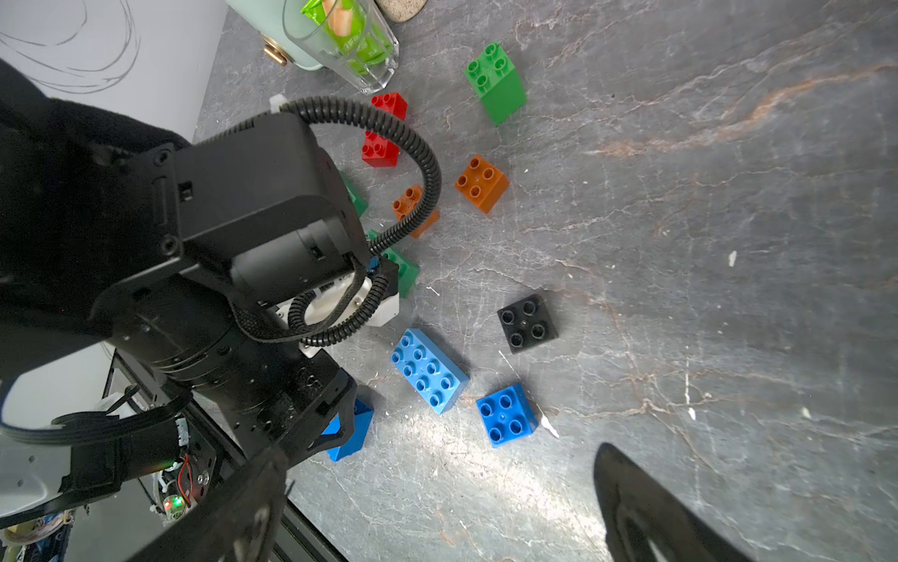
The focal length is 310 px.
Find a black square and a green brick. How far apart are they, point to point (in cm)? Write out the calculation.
Black square: at (525, 319), depth ≈ 22.3 cm
Green brick: at (491, 73), depth ≈ 24.1 cm
Gap in the image plane ≈ 17.5 cm
Depth gap = 24.1 - 22.3 = 1.8 cm
Distance = √(gap in the image plane² + depth gap²) = √(17.5² + 1.8²) = 17.6 cm
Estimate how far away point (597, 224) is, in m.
0.227
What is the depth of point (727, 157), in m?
0.196
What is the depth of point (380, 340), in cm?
30.6
